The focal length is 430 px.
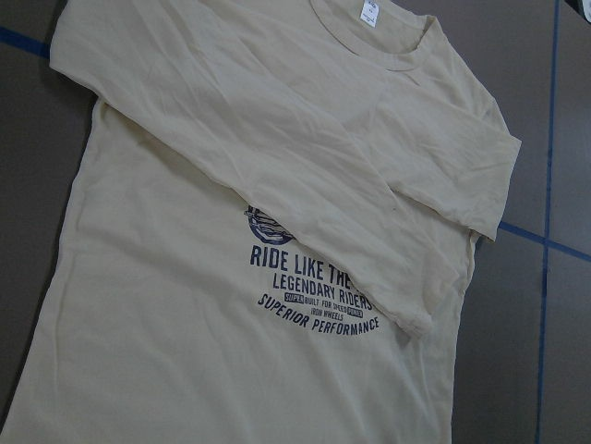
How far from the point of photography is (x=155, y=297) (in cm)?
30.5

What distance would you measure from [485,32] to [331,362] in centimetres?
46.4

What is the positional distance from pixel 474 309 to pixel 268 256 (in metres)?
0.278

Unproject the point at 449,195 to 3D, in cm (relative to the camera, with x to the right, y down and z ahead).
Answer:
(17.1, -3.2, 48.0)

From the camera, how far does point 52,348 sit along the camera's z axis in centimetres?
27.1

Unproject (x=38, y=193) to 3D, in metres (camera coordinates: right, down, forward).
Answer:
(-0.165, -0.020, 0.274)

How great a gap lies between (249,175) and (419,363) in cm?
26.0

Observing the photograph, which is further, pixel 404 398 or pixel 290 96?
pixel 404 398

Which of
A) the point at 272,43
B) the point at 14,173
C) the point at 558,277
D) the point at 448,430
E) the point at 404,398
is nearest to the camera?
the point at 14,173

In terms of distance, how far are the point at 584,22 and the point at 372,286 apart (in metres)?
0.644

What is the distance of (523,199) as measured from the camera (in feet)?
1.865

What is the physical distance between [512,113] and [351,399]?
1.419 feet

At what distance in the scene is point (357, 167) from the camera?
0.417m

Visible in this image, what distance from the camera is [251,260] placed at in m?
0.347

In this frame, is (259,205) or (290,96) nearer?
(259,205)

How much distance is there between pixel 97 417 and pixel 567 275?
615mm

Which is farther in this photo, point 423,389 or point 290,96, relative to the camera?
point 423,389

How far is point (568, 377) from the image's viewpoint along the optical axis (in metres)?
0.589

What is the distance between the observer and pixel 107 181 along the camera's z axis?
0.966 ft

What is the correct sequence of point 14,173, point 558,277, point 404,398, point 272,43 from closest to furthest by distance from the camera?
1. point 14,173
2. point 272,43
3. point 404,398
4. point 558,277

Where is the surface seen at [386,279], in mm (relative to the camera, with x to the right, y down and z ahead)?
(89, 54, 424)

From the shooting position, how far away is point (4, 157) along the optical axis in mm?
266

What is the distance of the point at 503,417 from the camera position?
0.507 metres
